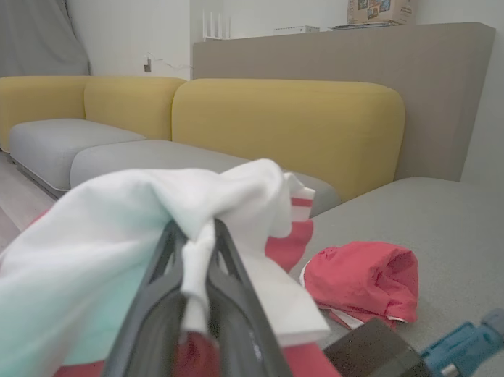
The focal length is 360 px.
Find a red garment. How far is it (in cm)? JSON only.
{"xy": [360, 274], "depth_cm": 49.6}
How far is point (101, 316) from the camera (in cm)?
10.0
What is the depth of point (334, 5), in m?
1.72
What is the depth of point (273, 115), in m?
1.46
